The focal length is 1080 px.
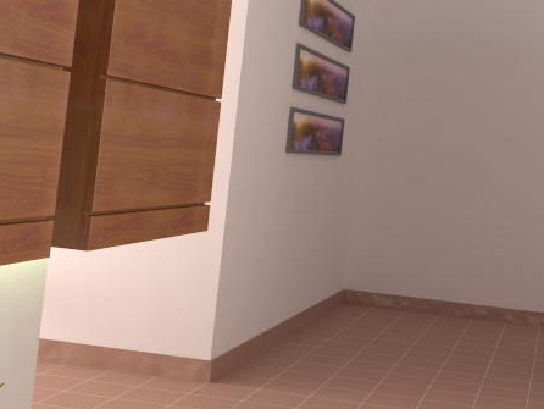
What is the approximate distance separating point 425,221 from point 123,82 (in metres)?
5.14

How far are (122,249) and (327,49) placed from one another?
2110 millimetres

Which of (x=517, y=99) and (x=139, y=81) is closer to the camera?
(x=139, y=81)

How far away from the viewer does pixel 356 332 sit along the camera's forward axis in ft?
22.0

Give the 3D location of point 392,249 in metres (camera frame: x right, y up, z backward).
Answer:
(0.87, -0.33, -7.85)

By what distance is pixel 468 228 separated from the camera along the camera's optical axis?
303 inches

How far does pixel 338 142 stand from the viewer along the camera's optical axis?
23.6 feet

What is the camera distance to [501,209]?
763cm

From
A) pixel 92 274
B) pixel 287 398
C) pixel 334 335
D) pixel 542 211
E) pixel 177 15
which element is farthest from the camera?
pixel 542 211

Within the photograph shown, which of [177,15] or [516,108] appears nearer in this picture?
[177,15]

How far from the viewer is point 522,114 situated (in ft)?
24.8

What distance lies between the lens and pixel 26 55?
91.9 inches

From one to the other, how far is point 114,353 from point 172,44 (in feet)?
7.82

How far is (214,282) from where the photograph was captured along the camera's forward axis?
16.6 feet

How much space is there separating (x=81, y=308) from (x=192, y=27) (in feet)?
7.54

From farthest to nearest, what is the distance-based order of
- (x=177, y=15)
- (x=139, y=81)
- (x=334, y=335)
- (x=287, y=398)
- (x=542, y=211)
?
(x=542, y=211), (x=334, y=335), (x=287, y=398), (x=177, y=15), (x=139, y=81)

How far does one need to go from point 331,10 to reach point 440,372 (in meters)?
2.30

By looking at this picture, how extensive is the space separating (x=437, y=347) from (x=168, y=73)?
3739 mm

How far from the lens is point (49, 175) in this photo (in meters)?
2.51

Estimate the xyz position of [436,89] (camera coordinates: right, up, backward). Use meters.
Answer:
(1.18, 0.83, -7.73)

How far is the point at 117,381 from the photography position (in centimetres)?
496

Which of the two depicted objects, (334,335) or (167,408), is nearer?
(167,408)

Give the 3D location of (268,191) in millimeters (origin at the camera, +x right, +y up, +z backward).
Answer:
(-13, 71, -5688)
